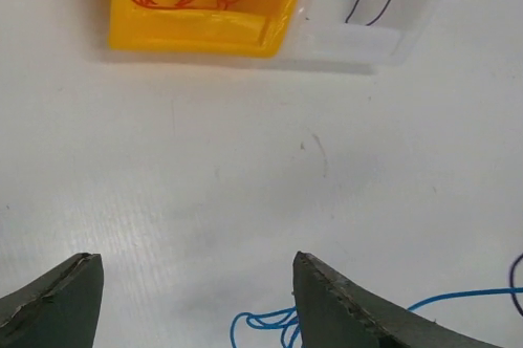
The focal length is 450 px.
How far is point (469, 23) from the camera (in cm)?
43.8
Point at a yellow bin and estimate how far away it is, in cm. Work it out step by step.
Location: (230, 22)
Endpoints: (111, 4), (296, 4)
Size in pixels = 296 − 111 = 185 px
Physical size ≈ 11.8 cm
Distance = focal length × physical size ÷ size in pixels = 450 × 11.8 ÷ 185 = 28.7 cm
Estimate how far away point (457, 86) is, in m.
0.422
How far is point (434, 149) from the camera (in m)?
0.403
